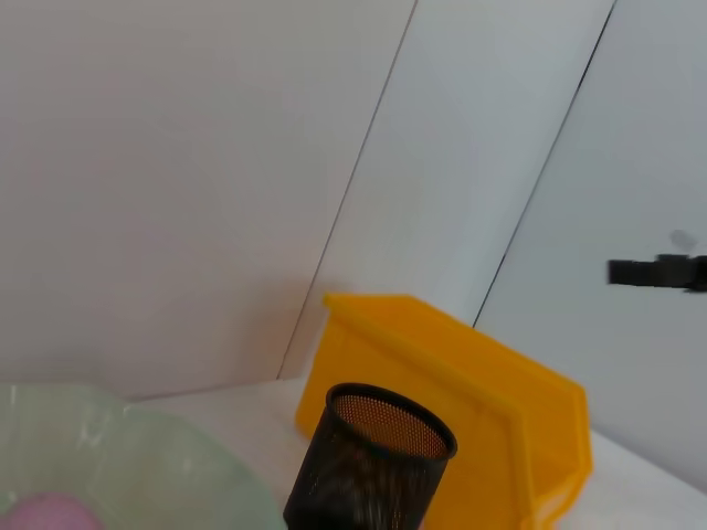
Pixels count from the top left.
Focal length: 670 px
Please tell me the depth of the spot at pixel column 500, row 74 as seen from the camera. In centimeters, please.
72.6 centimeters
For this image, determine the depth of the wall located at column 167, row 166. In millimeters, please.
450 millimeters
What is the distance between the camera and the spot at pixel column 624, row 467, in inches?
30.7 inches
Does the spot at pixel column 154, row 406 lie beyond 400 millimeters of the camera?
Yes
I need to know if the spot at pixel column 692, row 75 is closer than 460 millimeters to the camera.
No
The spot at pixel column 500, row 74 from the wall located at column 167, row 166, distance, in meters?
0.421 meters
